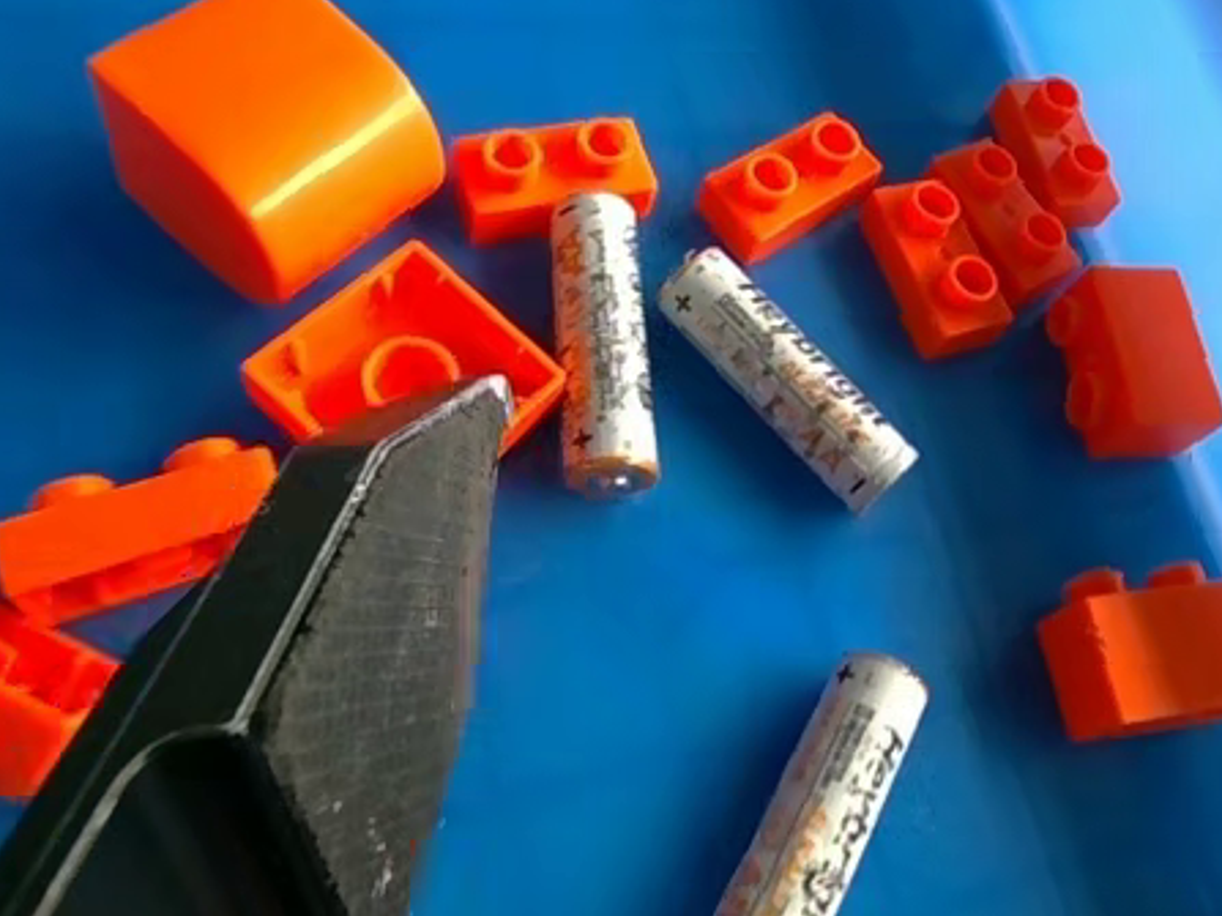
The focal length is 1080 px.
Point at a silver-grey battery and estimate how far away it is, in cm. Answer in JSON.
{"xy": [600, 291], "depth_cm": 16.5}
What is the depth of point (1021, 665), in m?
0.168
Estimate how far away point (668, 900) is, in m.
0.139
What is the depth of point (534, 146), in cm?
17.2
